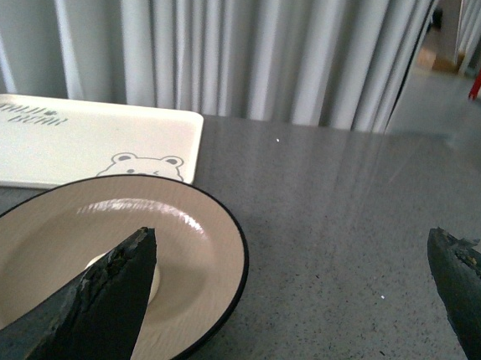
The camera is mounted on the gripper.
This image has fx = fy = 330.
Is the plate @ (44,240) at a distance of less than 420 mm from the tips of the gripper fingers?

Yes

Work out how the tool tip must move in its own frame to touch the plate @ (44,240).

Left: 201 mm, down: 140 mm, forward: 147 mm

